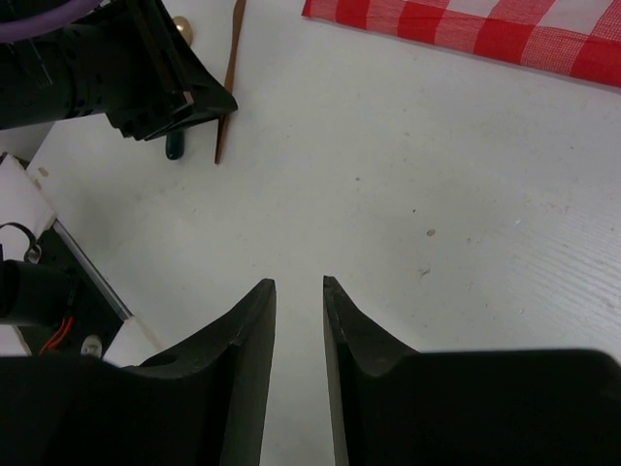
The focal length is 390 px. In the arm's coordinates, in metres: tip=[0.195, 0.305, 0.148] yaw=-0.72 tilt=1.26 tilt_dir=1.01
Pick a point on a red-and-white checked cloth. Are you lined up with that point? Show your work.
Red-and-white checked cloth: pixel (570, 38)
Going straight down, the gripper lands at: (390, 322)
Error right in the image ≈ 0.133 m
Error up in the image ≈ 0.156 m
Image right, in the arm's axes = (cos(yaw), sin(yaw)) = (cos(-0.72), sin(-0.72)) = (0.752, -0.659)
Image up, in the arm's axes = (-sin(yaw), cos(yaw)) = (0.659, 0.752)
Move = error right × image right + error up × image up = 0.133 × (0.752, -0.659) + 0.156 × (0.659, 0.752) = (0.203, 0.030) m
Goal = tip + move = (0.195, 0.305) + (0.203, 0.030) = (0.398, 0.335) m
Distance to move = √(0.203² + 0.030²) = 0.205 m
Lined up (within 0.02 m)? 0.205 ≥ 0.02, so no
